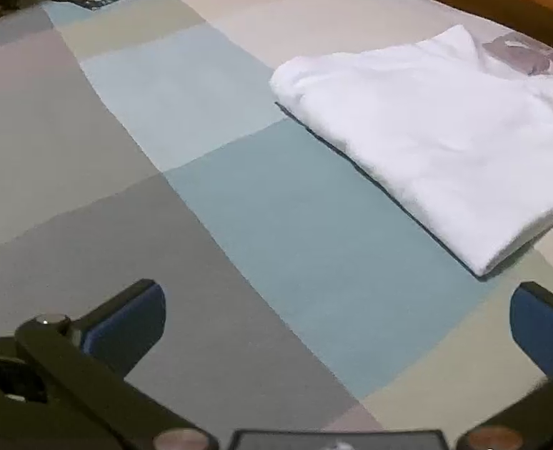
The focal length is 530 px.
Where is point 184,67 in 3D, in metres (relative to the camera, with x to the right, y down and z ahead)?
(-0.101, -0.166, 0.554)

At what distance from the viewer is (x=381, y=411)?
0.950 ft

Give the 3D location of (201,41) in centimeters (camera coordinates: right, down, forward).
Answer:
(-9.0, -21.1, 59.9)

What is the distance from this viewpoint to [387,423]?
0.285 m

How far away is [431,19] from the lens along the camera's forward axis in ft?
2.169

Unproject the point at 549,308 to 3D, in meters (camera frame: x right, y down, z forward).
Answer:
(0.062, 0.021, 0.111)

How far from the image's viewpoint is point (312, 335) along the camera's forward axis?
0.326 metres

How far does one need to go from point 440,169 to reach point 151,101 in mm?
283

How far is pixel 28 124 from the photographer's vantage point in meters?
0.479

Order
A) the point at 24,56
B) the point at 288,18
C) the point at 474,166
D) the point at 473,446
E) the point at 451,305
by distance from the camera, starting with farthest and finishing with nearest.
1. the point at 288,18
2. the point at 24,56
3. the point at 474,166
4. the point at 451,305
5. the point at 473,446

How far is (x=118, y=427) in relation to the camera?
6.9 cm

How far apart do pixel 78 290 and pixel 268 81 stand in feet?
0.967

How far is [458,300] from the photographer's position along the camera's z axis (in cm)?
34.2

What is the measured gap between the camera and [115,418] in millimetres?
71

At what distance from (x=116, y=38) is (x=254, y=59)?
18.3 cm

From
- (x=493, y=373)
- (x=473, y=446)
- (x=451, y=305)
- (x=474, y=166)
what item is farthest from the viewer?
(x=474, y=166)

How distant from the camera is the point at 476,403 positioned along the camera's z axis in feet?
0.949

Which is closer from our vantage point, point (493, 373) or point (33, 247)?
point (493, 373)

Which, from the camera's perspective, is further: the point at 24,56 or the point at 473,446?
the point at 24,56

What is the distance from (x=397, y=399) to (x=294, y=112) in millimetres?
280

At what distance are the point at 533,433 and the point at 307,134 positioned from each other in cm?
42.0

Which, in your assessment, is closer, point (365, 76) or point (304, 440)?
point (304, 440)

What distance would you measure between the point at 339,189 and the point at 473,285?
5.12 inches
